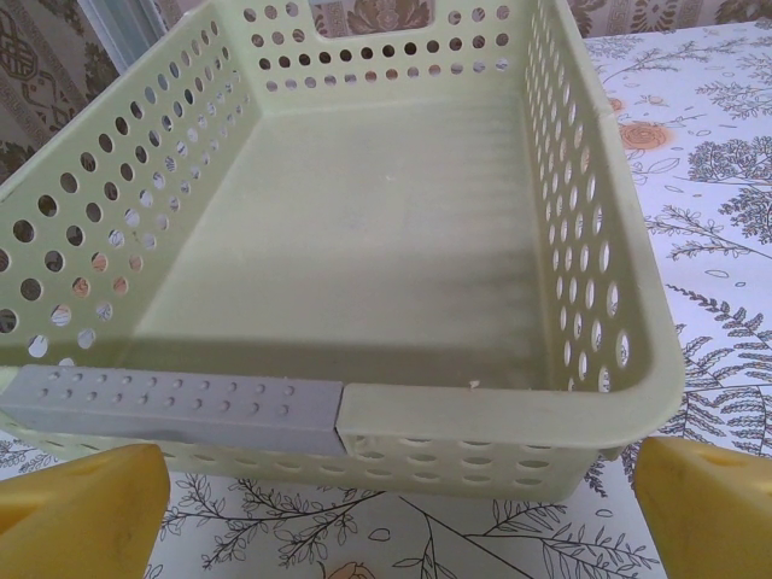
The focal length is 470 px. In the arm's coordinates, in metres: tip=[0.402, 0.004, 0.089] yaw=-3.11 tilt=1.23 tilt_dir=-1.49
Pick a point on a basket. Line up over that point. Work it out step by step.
Basket: pixel (306, 258)
Going straight down, the gripper lands at: (429, 561)
Gap right in the picture: about -0.054 m
Gap up in the picture: about 0.142 m
Picture right, in the arm's axes = (cos(yaw), sin(yaw)) = (cos(-3.11), sin(-3.11)) = (-1.000, -0.032)
Picture up, in the arm's axes = (-sin(yaw), cos(yaw)) = (0.032, -1.000)
Move = gap right * picture right + gap up * picture up = -0.054 * (-1.000, -0.032) + 0.142 * (0.032, -1.000) = (0.059, -0.140) m
Goal = tip + move = (0.402, 0.004) + (0.059, -0.140) = (0.461, -0.136) m
Distance to move = sqrt(0.059^2 + (-0.140)^2) = 0.152 m
Lined up to begin with (within 0.02 m)? 0.152 >= 0.02, so no
